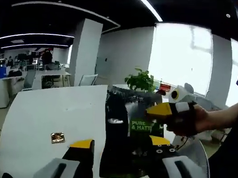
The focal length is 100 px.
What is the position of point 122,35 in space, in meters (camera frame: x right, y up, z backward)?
(0.142, 1.970, -3.101)

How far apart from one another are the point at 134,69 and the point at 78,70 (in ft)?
5.788

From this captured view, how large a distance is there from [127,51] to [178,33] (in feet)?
5.800

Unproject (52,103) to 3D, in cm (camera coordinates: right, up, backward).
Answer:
(-51.9, -10.3, -59.5)

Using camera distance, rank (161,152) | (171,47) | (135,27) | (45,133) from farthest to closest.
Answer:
(135,27), (171,47), (45,133), (161,152)

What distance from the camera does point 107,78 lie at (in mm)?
3621

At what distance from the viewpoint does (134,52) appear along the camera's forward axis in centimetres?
285.6

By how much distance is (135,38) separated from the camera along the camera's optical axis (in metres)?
2.801

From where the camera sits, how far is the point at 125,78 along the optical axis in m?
1.199

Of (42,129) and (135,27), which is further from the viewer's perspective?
(135,27)

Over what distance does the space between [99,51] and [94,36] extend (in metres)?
1.117

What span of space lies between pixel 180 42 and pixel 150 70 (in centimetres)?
126.5

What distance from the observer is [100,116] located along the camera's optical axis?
566mm

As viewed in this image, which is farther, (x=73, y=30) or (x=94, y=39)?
(x=73, y=30)

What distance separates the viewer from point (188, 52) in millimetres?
1829

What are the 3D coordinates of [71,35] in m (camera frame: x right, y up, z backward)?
(-2.537, 2.883, -3.990)

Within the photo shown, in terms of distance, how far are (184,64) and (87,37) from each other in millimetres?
2938

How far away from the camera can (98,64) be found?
3926 mm

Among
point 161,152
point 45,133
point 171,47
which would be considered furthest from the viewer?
point 171,47

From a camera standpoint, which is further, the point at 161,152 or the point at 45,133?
the point at 45,133

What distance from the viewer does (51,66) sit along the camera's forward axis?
2.874 metres

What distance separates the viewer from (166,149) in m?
0.066

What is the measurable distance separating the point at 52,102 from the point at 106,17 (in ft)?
10.138
